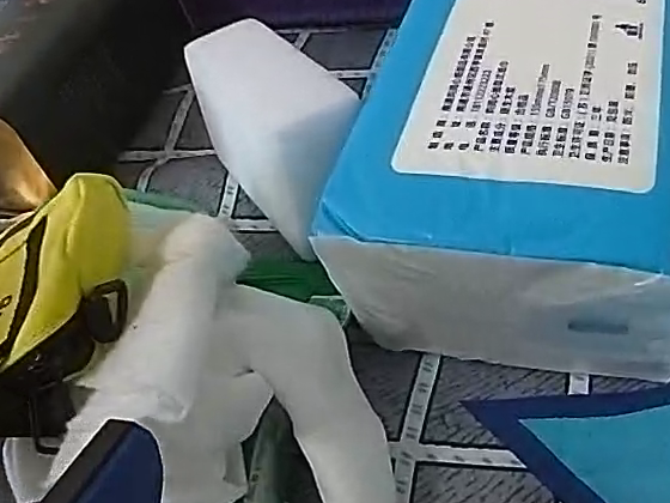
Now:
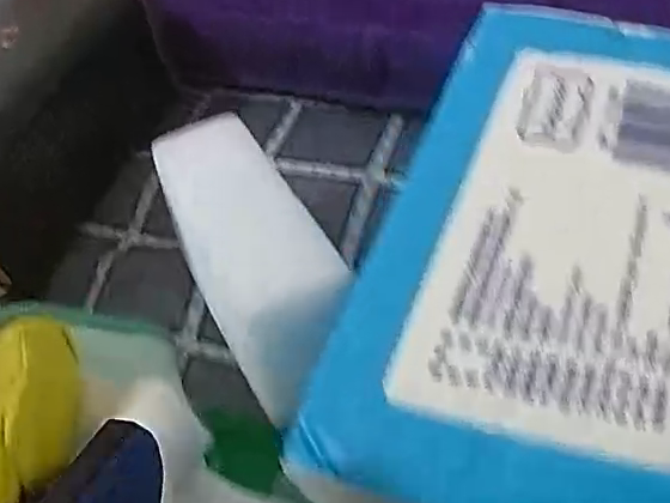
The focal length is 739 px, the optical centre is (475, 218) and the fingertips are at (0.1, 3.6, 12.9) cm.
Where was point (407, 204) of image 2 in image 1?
[401, 41]
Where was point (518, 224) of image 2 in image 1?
[493, 42]
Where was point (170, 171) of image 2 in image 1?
[201, 58]
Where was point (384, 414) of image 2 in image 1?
[393, 181]
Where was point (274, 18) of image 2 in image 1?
out of view
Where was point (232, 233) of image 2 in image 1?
[256, 85]
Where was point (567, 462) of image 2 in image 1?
[551, 192]
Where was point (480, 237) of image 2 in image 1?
[462, 55]
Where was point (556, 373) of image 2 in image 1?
[534, 132]
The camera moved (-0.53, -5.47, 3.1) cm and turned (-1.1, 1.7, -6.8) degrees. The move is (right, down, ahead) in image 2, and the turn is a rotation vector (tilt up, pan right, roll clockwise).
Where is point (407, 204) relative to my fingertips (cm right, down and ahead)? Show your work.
In image 1: (401, 41)
Lens distortion: small
Without the rotation = (401, 41) rotated by (1.1, -1.7, 6.8) degrees = (401, 17)
Parallax in y = 17 - 204 = -187 px
Pixels from centre = 17 - 218 = -201 px
Depth = (focal length · move down - pixels from centre · move ahead) / parallax = (739 · (-5.47) - (-201) · 3.1) / (-187) = (-4042.33 - (-623.1)) / (-187) = -3419.23 / (-187) = 18.3 cm
Right of the camera = (x - centre x) · depth / focal length = (407 - 475) · 18.3 / 739 = -1.7 cm
Down from the camera = (y - centre y) · depth / focal length = (204 - 218) · 18.3 / 739 = -0.3 cm
Offset = (right, down, depth) - fingertips = (-1.7, -0.3, 18.3) - (0.1, 3.6, 12.9) = (-1.8, -3.9, 5.4) cm
Between the fingers? no
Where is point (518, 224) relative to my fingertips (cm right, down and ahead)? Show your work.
In image 1: (493, 42)
Lens distortion: small
Without the rotation = (493, 42) rotated by (1.1, -1.7, 6.8) degrees = (493, 29)
Parallax in y = 29 - 224 = -195 px
Pixels from centre = 29 - 218 = -189 px
Depth = (focal length · move down - pixels from centre · move ahead) / parallax = (739 · (-5.47) - (-189) · 3.1) / (-195) = (-4042.33 - (-585.9)) / (-195) = -3456.43 / (-195) = 17.7 cm
Right of the camera = (x - centre x) · depth / focal length = (518 - 475) · 17.7 / 739 = 1.0 cm
Down from the camera = (y - centre y) · depth / focal length = (224 - 218) · 17.7 / 739 = 0.1 cm
Offset = (right, down, depth) - fingertips = (1.0, 0.1, 17.7) - (0.1, 3.6, 12.9) = (0.9, -3.5, 4.8) cm
Between the fingers? no
